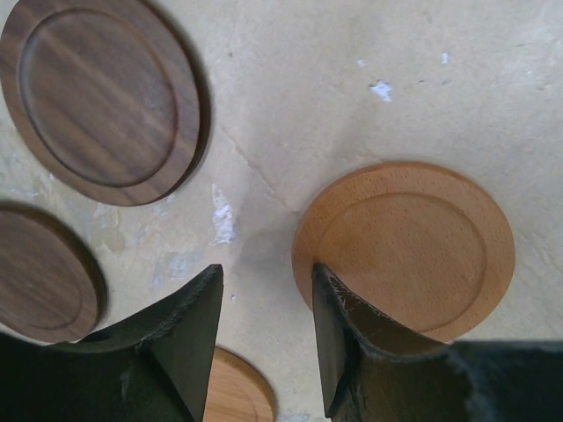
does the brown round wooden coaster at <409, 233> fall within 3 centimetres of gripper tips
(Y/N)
N
